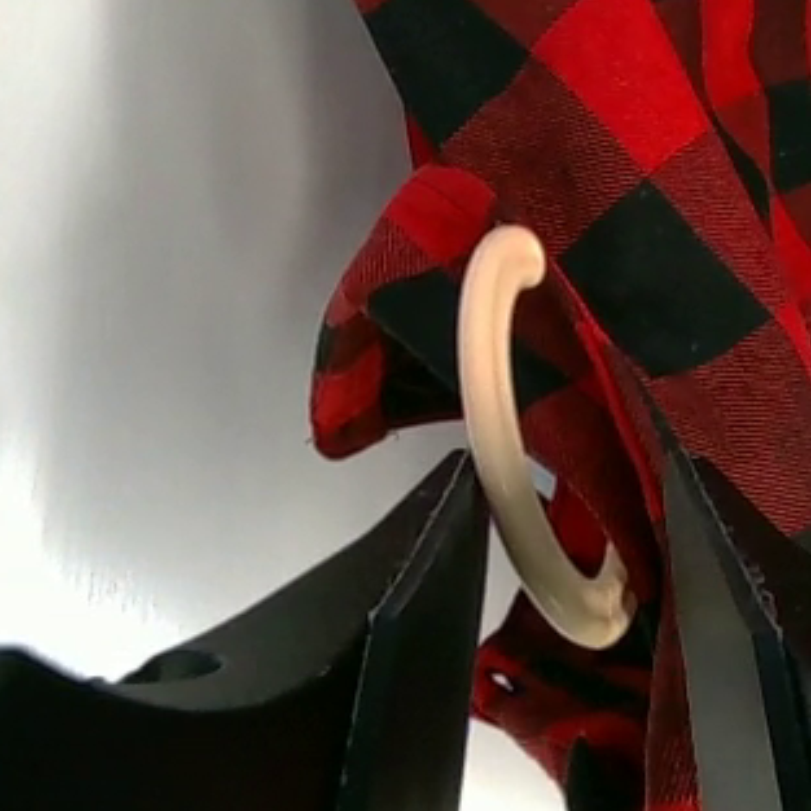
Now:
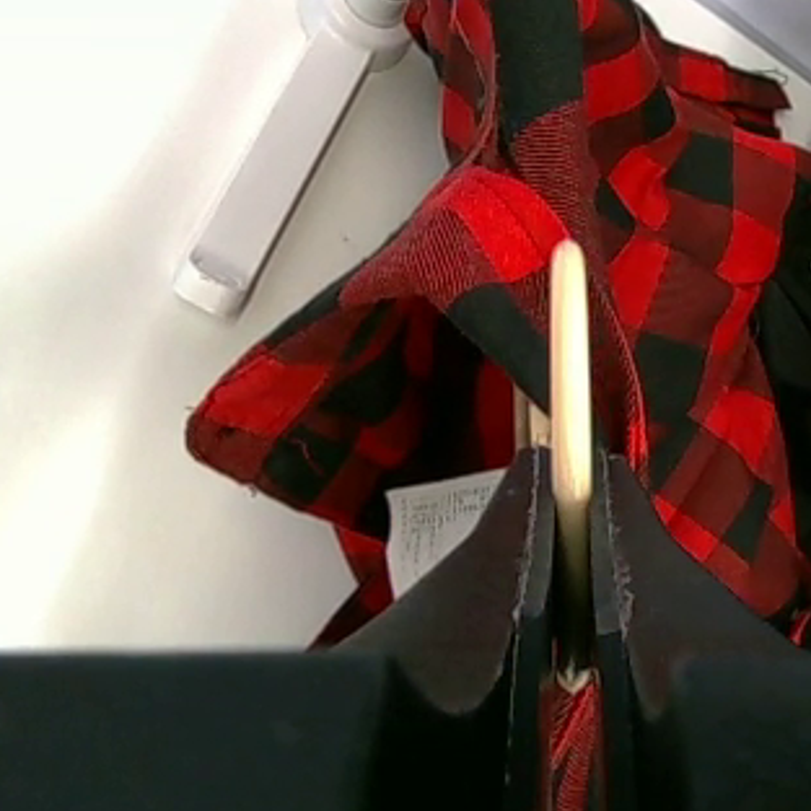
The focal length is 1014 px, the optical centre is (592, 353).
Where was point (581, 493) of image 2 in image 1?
moved
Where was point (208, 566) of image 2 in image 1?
[70, 295]
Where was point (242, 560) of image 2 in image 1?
[115, 282]
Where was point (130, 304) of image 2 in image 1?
out of view
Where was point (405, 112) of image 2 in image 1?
out of view
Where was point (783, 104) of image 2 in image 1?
out of view
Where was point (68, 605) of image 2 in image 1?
out of view
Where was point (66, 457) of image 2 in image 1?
out of view
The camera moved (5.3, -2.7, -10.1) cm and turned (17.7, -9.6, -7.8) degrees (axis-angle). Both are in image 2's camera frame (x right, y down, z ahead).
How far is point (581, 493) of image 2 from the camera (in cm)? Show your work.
Match in image 1: it moved, so can't triangulate
Depth by eye ~ 12.7 cm
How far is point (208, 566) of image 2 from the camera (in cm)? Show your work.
Match in image 1: (70, 295)
Lens distortion: small
With the camera's turn undone = (70, 295) rotated by (-17.7, 9.6, 7.8) degrees = (253, 550)
Disparity in x = 253 - 208 = 45 px
Pixels from centre = 253 - 592 = -339 px
Depth = (focal length * move right - pixels from centre * move ahead) / disparity = (1014 * 5.3 - (-339) * (-10.1)) / 45 = (5374.2 - 3423.9) / 45 = 1950.3 / 45 = 43.3 cm
